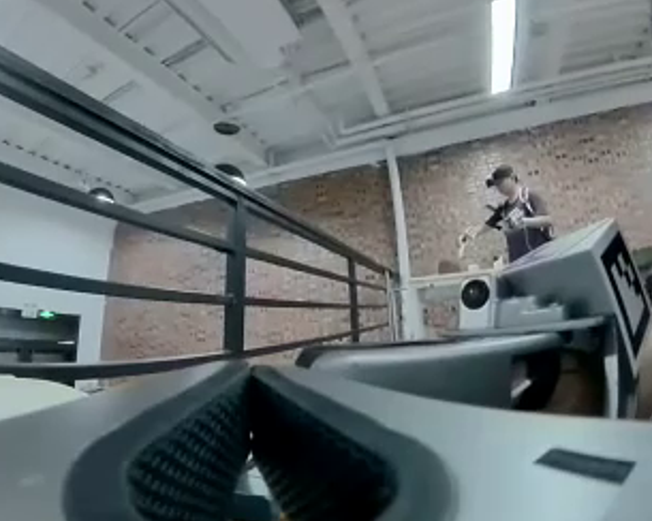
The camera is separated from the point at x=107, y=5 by 2.071 m.
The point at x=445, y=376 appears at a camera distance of 0.100 m.
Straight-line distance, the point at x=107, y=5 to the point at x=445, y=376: 3.844 m.
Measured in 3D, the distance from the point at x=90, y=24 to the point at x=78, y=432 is 3.844 m.
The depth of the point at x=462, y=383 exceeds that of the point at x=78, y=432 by 0.047 m.
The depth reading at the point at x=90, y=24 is 2.105 m.
